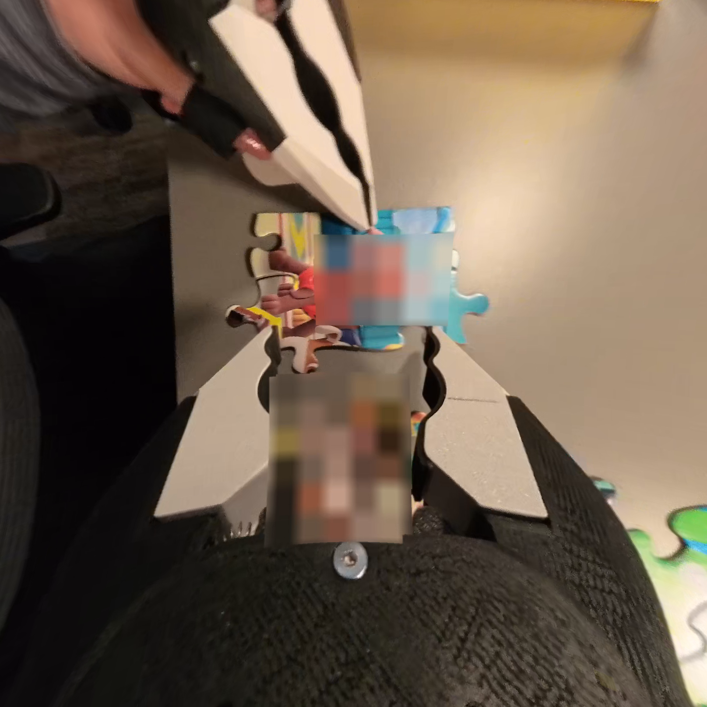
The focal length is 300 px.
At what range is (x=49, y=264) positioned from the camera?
0.269m

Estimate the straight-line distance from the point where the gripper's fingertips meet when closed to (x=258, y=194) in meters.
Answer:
0.114

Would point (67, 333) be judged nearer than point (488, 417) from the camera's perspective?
No

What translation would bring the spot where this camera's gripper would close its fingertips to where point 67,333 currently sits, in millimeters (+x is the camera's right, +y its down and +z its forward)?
(-227, -3, 82)

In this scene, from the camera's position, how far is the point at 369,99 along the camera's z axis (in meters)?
0.208

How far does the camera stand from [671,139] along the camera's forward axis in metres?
0.191

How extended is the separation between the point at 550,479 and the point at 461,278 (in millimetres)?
128

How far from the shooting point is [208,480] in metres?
0.067

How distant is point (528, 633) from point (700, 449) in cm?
17.5

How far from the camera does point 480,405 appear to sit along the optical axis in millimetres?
87

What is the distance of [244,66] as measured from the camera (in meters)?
0.113

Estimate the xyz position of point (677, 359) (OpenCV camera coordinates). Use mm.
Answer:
(169, 3, 155)

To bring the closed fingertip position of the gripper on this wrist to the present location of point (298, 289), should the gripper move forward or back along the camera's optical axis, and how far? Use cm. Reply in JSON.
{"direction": "forward", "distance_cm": 2.0}

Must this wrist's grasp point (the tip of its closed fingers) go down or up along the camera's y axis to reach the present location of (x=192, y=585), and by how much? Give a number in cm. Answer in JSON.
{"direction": "down", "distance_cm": 5.0}

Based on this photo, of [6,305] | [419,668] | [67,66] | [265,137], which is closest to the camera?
[419,668]

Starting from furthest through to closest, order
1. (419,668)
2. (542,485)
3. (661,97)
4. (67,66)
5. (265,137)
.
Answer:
(661,97), (67,66), (265,137), (542,485), (419,668)

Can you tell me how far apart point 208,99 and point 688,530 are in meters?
0.285

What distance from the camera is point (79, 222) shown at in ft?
3.340

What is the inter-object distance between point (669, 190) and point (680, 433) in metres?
0.147

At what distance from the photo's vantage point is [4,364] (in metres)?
0.196

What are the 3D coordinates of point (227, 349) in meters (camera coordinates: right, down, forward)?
(-0.070, -0.002, 0.165)

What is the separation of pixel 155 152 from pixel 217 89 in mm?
1344

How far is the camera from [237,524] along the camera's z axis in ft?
0.213

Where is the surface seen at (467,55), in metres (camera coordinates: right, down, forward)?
(0.083, -0.218, 0.216)

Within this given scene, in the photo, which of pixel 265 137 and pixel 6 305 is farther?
pixel 6 305

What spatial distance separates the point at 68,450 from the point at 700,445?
0.370m

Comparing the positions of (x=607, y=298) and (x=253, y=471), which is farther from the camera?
(x=607, y=298)
